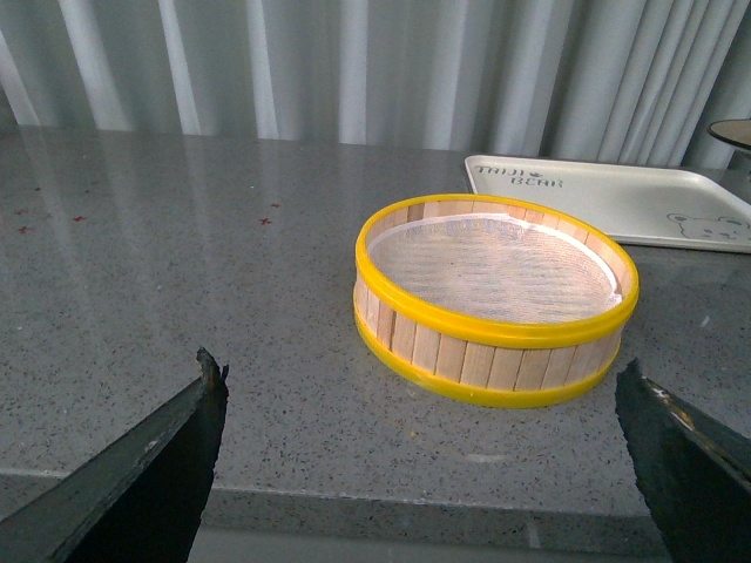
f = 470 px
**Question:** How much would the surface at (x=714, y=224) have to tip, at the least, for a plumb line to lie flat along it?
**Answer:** 86°

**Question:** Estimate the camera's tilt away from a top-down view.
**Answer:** 58°

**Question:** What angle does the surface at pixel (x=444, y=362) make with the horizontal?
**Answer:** 89°

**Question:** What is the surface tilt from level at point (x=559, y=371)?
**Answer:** 88°

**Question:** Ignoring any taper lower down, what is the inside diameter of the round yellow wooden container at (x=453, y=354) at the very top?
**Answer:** 212mm

